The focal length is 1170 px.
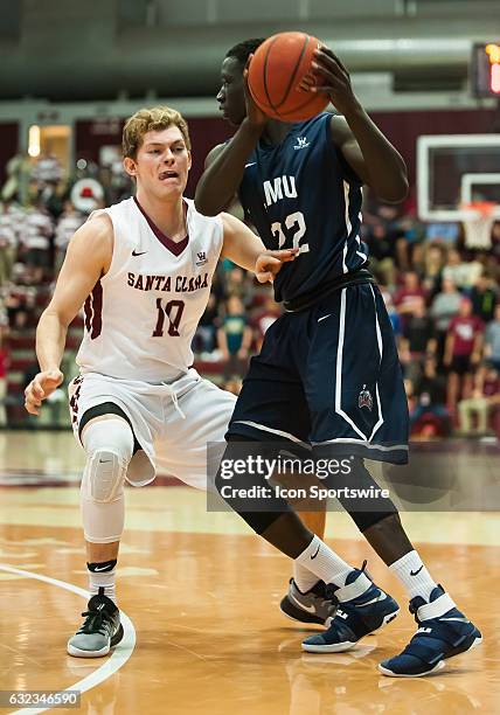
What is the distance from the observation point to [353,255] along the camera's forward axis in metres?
4.66

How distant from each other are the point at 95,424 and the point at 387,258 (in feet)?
47.0

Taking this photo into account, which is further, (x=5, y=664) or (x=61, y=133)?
(x=61, y=133)

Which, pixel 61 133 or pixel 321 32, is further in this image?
pixel 61 133

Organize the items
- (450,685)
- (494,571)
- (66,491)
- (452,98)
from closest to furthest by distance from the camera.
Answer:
1. (450,685)
2. (494,571)
3. (66,491)
4. (452,98)

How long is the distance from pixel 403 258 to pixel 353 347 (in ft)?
47.8

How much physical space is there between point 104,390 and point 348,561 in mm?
2352

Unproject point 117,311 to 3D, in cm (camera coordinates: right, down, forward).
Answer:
(-57, -20, 508)

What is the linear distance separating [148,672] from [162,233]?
190cm

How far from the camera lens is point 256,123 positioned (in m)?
4.36

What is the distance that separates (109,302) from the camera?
5.07 m

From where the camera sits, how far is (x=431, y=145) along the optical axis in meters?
20.6

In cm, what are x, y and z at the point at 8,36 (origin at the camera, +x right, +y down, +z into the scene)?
(-475, -631, 2312)

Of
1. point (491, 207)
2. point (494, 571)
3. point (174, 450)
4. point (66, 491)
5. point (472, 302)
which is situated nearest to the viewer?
point (174, 450)

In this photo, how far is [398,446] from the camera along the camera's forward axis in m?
4.46

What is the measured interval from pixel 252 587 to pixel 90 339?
5.48ft

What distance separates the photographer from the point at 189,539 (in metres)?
7.55

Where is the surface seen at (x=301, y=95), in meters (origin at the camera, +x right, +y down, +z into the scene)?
(0.18, -0.92, 4.14)

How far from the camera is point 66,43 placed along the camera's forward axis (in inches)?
884

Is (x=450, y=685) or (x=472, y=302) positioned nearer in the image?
(x=450, y=685)

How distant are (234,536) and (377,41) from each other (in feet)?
49.8

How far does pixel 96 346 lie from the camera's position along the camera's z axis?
5090 mm

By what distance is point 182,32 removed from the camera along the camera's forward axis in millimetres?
22016
